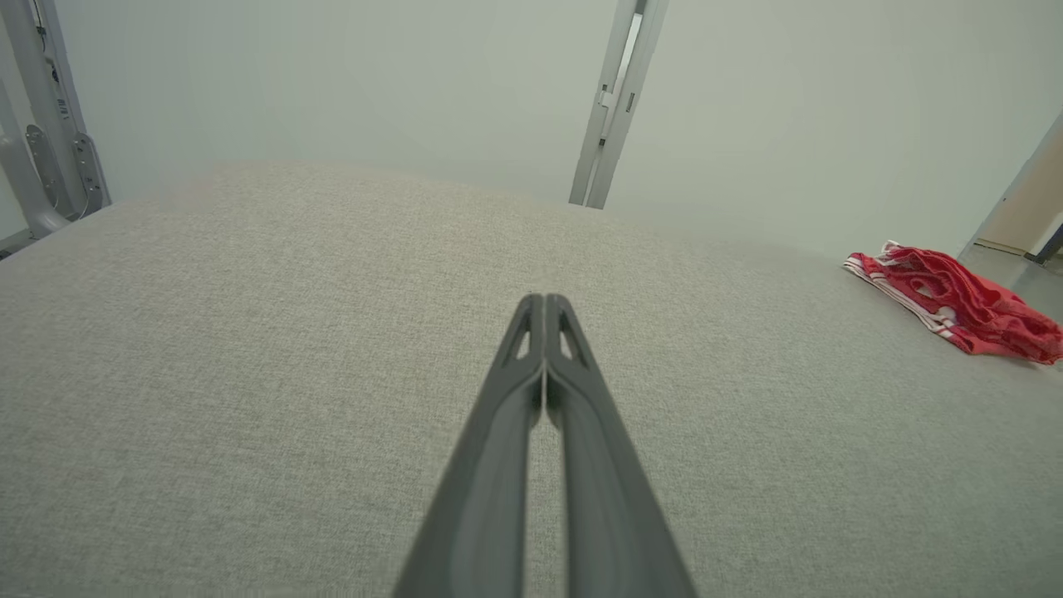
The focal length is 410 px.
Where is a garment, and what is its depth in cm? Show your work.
Position in the image: (972, 312)
Edges: (939, 334), (974, 274)
Size in the image = √((974 - 939)² + (334 - 274)²) = 69 px
Physical size ≈ 7.4 cm
Distance = focal length × physical size / size in the image = 410 × 7.4 / 69 = 44.0 cm
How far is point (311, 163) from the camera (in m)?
0.494
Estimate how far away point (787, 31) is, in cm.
71.4
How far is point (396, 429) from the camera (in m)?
0.211
